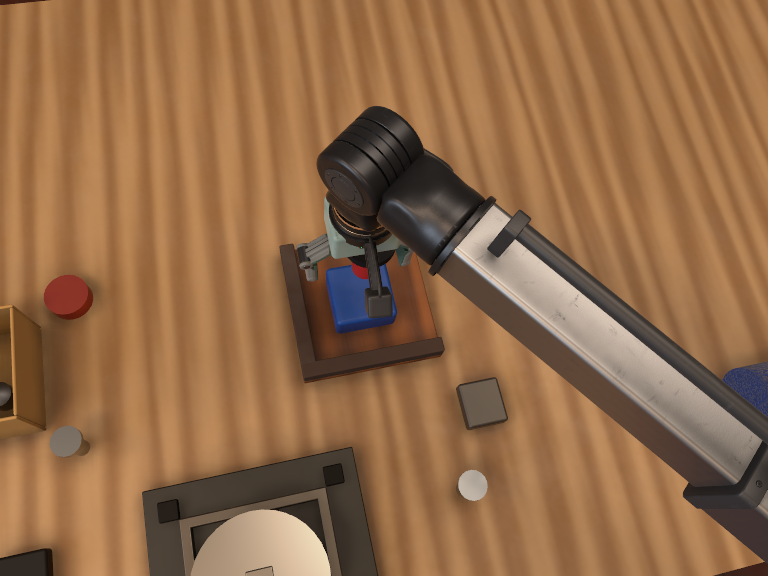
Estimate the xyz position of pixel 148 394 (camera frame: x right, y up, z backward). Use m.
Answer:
(-0.305, -0.138, -0.873)

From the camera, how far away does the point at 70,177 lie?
97.2cm

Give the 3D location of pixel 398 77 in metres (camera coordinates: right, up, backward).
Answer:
(0.023, 0.339, -1.086)

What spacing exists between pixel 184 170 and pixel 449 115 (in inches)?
16.43

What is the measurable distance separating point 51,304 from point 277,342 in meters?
0.30

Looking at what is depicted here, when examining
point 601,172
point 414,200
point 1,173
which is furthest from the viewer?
point 601,172

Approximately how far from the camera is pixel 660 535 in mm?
866

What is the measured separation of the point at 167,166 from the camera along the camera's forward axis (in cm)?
99.2

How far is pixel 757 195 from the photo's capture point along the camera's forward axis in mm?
1065

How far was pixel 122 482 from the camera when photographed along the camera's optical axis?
2.730ft

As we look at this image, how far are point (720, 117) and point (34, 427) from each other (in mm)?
1119

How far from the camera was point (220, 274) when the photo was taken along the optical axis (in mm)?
940

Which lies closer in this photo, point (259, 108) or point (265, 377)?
point (265, 377)

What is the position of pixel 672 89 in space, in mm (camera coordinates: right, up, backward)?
(482, 332, -1126)

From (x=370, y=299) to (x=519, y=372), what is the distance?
371 millimetres

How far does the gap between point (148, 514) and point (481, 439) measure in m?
0.42

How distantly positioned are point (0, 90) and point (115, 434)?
56.1 centimetres

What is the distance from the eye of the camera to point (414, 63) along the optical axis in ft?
3.60

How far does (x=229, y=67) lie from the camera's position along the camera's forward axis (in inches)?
41.89

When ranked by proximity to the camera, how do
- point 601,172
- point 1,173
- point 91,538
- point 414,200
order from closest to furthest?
1. point 414,200
2. point 91,538
3. point 1,173
4. point 601,172

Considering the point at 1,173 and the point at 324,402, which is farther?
the point at 1,173

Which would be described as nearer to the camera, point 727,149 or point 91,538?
point 91,538

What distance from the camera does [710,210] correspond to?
41.24 inches
